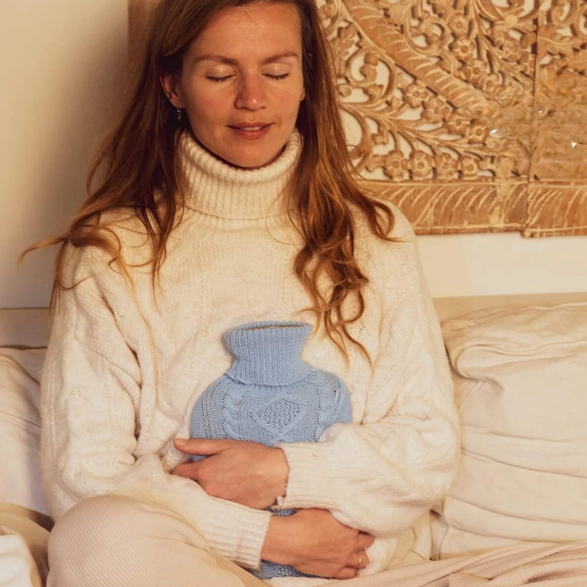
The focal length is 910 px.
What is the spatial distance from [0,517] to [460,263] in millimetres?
1065

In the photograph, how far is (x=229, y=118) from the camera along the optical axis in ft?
4.77

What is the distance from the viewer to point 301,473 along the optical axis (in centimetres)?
136

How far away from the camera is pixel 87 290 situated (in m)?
1.44

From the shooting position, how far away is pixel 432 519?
5.36 ft

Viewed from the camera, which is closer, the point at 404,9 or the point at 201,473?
the point at 201,473

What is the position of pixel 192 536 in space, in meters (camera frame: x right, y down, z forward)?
(-0.13, 0.32, 1.21)

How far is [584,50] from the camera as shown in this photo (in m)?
1.89

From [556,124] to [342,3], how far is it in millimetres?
515

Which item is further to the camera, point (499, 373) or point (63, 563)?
point (499, 373)

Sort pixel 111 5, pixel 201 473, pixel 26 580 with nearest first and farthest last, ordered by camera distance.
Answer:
1. pixel 26 580
2. pixel 201 473
3. pixel 111 5

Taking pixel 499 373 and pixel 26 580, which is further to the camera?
pixel 499 373

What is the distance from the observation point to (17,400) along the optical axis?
155 centimetres

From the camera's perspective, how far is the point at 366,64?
6.02 feet

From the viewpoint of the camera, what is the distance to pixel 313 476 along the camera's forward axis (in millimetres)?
1364

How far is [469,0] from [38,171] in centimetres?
92

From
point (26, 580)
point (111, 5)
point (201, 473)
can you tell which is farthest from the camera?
point (111, 5)

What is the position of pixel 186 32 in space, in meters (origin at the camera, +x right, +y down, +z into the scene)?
(-0.17, -0.41, 1.45)

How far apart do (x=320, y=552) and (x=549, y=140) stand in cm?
102

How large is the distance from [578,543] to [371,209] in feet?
2.11

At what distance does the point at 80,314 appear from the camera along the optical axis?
4.70 ft

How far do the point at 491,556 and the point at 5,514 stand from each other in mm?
764

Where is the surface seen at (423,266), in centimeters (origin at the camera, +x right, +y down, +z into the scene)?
(28, -6, 196)
